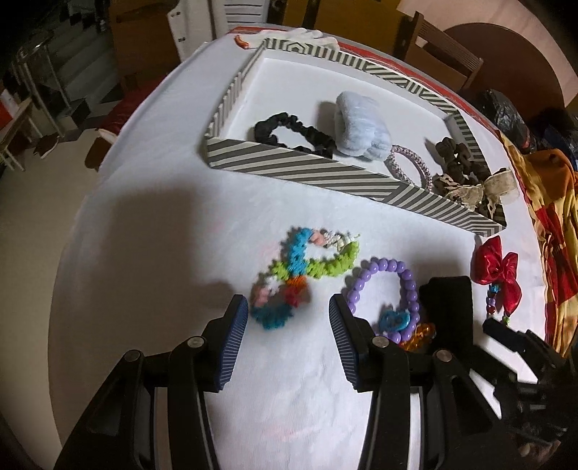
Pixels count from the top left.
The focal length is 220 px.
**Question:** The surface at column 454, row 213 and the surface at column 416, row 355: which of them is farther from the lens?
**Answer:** the surface at column 454, row 213

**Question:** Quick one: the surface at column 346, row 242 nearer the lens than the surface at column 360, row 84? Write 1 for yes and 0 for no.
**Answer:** 1

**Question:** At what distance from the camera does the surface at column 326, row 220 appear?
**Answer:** 167 mm

